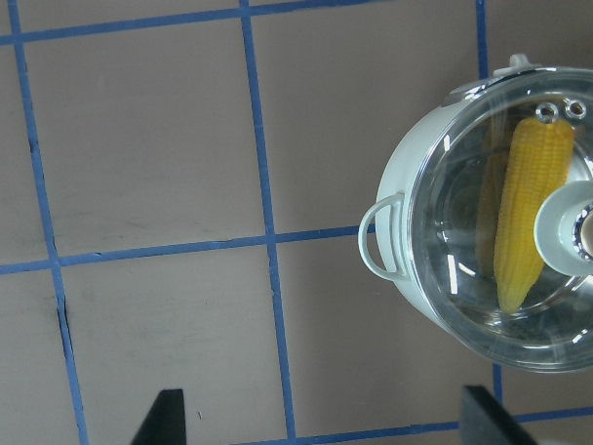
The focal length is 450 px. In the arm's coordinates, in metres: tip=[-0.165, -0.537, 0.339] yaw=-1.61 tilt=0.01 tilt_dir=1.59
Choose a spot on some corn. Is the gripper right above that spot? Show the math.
Corn: pixel (541, 146)
Going straight down, the gripper lands at: (298, 255)
Error right in the picture ≈ 0.209 m
Error up in the picture ≈ 0.107 m
Picture right, in the arm's axes = (cos(yaw), sin(yaw)) = (cos(-1.61), sin(-1.61)) = (-0.039, -0.999)
Picture up, in the arm's axes = (-sin(yaw), cos(yaw)) = (0.999, -0.039)
Move = error right · picture right + error up · picture up = 0.209 · (-0.039, -0.999) + 0.107 · (0.999, -0.039) = (0.099, -0.213) m
New position = tip + move = (-0.165, -0.537) + (0.099, -0.213) = (-0.066, -0.750) m
Length of the move = √(0.099² + (-0.213)²) = 0.235 m
Lined up (within 0.02 m)? 0.235 ≥ 0.02, so no
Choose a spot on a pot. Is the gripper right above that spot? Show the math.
Pot: pixel (451, 214)
Going straight down, the gripper lands at: (298, 255)
Error right in the picture ≈ 0.150 m
Error up in the picture ≈ 0.047 m
Picture right, in the arm's axes = (cos(yaw), sin(yaw)) = (cos(-1.61), sin(-1.61)) = (-0.039, -0.999)
Picture up, in the arm's axes = (-sin(yaw), cos(yaw)) = (0.999, -0.039)
Move = error right · picture right + error up · picture up = 0.150 · (-0.039, -0.999) + 0.047 · (0.999, -0.039) = (0.041, -0.152) m
New position = tip + move = (-0.165, -0.537) + (0.041, -0.152) = (-0.124, -0.689) m
Length of the move = √(0.041² + (-0.152)²) = 0.157 m
Lined up (within 0.02 m)? 0.157 ≥ 0.02, so no
